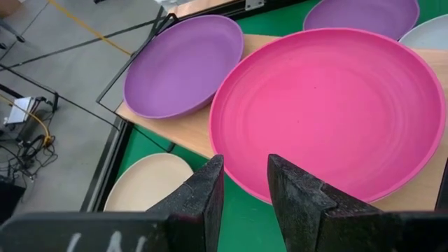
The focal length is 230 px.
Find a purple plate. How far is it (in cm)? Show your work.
Pixel: (180, 67)
Edge pixels: (144, 117), (222, 16)
Span in pixels = √((222 - 144)² + (117 - 16)²) = 128 px
Real span ≈ 19.4 cm
Distance = focal length × real span / span in pixels = 230 × 19.4 / 128 = 34.9 cm
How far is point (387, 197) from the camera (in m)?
0.176
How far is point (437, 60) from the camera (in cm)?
21.7
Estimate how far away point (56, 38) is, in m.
3.546
